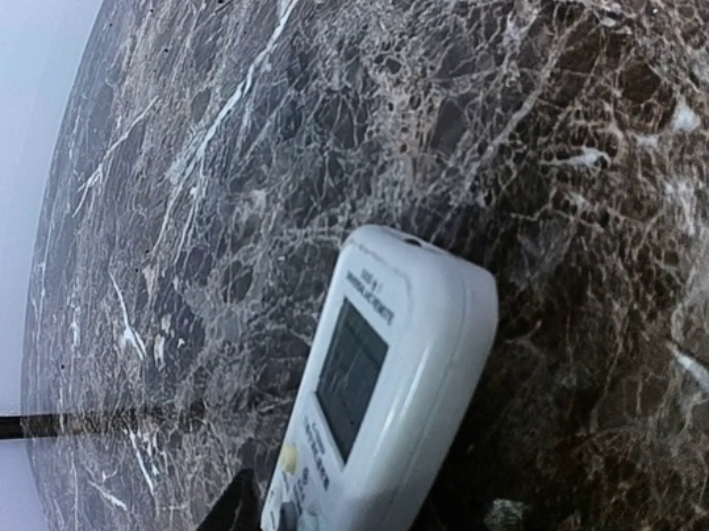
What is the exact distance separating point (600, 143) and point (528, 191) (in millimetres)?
18

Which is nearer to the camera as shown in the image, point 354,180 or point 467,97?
point 467,97

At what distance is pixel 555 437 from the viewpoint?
0.259 ft

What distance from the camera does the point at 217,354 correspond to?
15.7 cm

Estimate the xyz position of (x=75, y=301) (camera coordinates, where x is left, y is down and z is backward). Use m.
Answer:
(0.210, 0.029, -0.296)

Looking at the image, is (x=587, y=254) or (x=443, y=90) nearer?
(x=587, y=254)

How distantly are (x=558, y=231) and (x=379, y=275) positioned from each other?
3.7 centimetres

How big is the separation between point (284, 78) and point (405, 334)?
109mm

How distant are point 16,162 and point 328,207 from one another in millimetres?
495

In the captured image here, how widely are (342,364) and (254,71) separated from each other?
0.119m

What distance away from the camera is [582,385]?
0.077 metres

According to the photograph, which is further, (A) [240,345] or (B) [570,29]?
(A) [240,345]

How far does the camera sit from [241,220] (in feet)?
0.497

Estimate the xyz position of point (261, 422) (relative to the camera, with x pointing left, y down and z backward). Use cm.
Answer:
(3.0, 5.1, -13.8)

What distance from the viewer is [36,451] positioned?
0.454 m

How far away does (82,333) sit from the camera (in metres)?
0.281

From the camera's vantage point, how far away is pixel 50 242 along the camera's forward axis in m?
0.378

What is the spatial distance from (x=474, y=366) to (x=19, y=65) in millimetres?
535

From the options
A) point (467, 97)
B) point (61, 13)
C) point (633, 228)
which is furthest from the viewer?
point (61, 13)

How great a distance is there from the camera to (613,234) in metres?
0.075

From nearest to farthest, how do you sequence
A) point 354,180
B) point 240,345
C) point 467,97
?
point 467,97 < point 354,180 < point 240,345

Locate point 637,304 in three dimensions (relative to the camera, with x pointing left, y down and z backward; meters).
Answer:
(-0.051, 0.007, -0.071)

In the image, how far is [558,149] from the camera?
82 millimetres
